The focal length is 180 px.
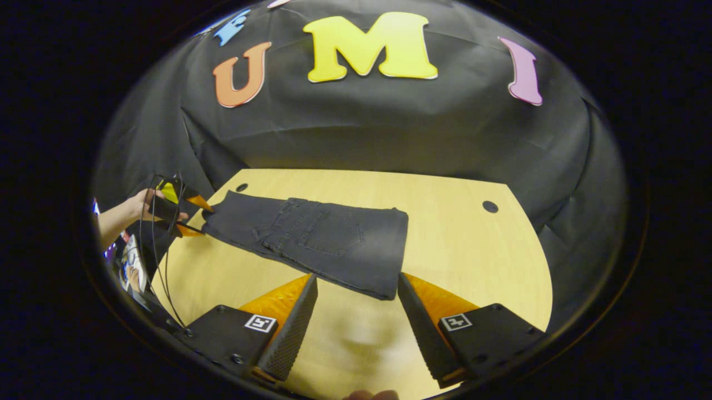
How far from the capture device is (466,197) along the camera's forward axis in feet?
1.58

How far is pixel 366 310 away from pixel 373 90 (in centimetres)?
62.1

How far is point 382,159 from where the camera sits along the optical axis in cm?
59.5

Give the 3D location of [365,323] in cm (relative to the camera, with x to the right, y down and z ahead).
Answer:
(1.5, 23.4, 24.6)

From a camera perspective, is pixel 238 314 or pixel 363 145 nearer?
pixel 238 314

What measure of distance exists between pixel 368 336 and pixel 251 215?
44.4 centimetres

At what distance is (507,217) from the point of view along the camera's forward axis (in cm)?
39.3

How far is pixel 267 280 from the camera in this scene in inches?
12.38

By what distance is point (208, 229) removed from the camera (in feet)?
1.39

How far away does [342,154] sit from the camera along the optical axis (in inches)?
24.15

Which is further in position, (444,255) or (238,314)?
(444,255)

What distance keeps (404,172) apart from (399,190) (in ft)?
0.37

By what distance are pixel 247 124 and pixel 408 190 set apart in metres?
0.69

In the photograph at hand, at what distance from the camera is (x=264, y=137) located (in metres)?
0.61

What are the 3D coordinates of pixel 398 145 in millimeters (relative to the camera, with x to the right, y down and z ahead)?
(136, -217, 544)

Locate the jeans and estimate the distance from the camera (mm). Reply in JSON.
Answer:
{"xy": [311, 239], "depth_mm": 355}

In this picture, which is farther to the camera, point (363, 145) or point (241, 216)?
point (363, 145)

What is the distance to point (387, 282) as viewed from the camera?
0.29 meters
